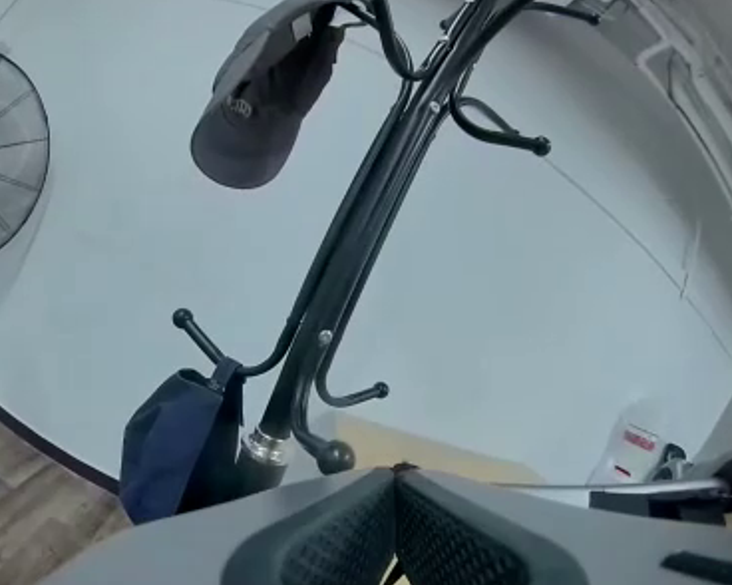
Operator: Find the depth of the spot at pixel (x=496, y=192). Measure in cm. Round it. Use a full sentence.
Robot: In camera coordinates, the spot at pixel (x=496, y=192) has a depth of 129 cm.
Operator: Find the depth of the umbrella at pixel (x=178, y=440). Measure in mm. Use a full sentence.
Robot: From the viewpoint of this photo, the umbrella at pixel (x=178, y=440) is 253 mm away.
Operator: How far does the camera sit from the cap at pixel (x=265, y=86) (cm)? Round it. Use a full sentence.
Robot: Measured from the camera, the cap at pixel (x=265, y=86) is 37 cm away.
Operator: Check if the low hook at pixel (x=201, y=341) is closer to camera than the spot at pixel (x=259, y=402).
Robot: yes
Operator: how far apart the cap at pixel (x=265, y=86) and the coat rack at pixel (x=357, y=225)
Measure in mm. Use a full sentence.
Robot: Going straight from the cap at pixel (x=265, y=86) to the coat rack at pixel (x=357, y=225) covers 262 mm.
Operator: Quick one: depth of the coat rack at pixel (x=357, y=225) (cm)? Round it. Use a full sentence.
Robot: In camera coordinates, the coat rack at pixel (x=357, y=225) has a depth of 29 cm.
